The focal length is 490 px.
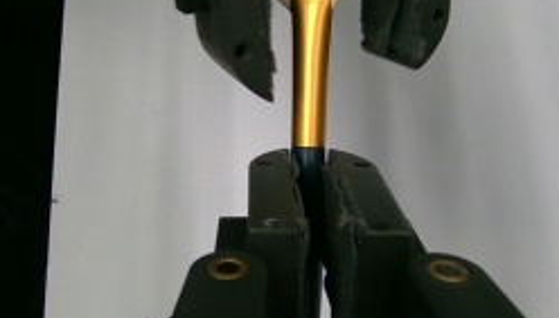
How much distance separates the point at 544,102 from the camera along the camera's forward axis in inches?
9.19

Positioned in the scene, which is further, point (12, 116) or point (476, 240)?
point (12, 116)

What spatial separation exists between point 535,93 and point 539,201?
52 mm

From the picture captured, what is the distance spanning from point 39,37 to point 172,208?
22.0 cm

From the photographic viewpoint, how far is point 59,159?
0.21 m

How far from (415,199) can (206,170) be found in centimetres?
9.3

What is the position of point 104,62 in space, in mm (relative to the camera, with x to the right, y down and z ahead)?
(-83, -46, 229)

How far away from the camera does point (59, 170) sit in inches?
8.40

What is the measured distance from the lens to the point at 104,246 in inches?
8.06

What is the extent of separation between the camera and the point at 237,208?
8.32 inches

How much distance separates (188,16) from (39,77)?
16.1 cm

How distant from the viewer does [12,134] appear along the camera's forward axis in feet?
1.07

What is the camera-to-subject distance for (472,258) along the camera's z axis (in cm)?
21.1

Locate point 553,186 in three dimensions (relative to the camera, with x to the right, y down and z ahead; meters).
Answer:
(0.121, 0.012, 0.222)

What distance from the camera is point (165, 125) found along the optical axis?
222mm

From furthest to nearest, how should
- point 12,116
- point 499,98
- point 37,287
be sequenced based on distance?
point 12,116 > point 37,287 > point 499,98

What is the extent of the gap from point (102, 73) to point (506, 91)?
0.625 feet

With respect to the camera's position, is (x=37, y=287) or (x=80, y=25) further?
(x=37, y=287)

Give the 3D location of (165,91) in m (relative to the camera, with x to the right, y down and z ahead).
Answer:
(-0.053, -0.032, 0.226)

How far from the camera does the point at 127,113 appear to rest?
0.22 meters

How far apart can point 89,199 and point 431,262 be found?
0.581 ft

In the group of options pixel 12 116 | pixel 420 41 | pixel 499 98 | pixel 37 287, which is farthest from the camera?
pixel 12 116
